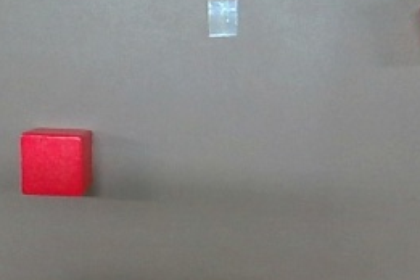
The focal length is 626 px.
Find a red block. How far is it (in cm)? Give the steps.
Pixel: (58, 161)
Endpoints: (56, 129), (56, 195)
Span in pixels = 195 - 129 = 66 px
Actual span ~ 5.3 cm
Depth = focal length * actual span / span in pixels = 626 * 5.3 / 66 = 50.3 cm
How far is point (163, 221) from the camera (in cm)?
55.8
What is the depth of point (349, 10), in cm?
51.5
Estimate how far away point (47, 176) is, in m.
0.499
